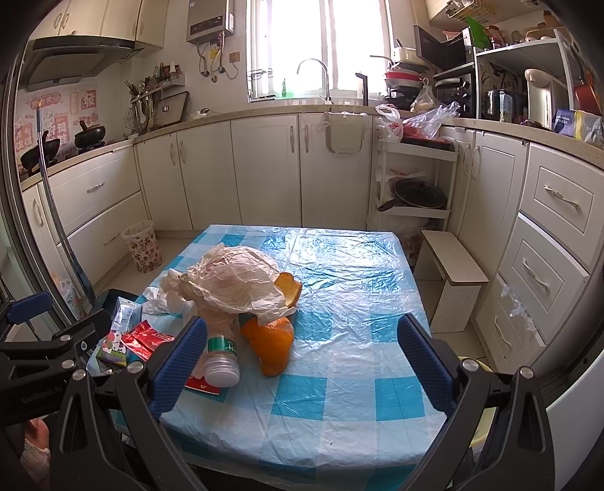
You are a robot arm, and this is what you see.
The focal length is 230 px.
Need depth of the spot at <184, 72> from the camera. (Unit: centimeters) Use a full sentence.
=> The spot at <184, 72> sits 128.7 centimeters from the camera.
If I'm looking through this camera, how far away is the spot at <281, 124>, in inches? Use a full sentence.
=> The distance between the lens and the spot at <281, 124> is 41.4 inches.
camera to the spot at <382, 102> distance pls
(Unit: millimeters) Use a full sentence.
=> Looking through the camera, the spot at <382, 102> is about 1281 millimeters away.
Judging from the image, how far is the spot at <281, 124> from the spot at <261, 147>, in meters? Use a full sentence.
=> The spot at <281, 124> and the spot at <261, 147> are 0.166 meters apart.
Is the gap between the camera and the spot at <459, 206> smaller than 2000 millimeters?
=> Yes
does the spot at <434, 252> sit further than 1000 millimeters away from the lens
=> No
